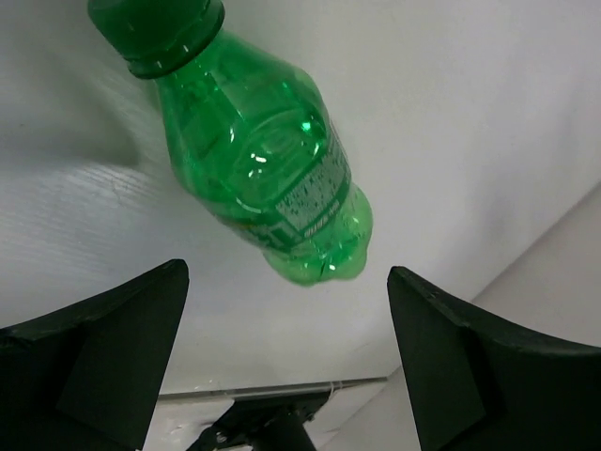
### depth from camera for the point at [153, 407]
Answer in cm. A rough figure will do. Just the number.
12

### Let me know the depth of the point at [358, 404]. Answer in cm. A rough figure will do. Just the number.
65

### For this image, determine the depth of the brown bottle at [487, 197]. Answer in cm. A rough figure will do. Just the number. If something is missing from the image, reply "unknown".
unknown

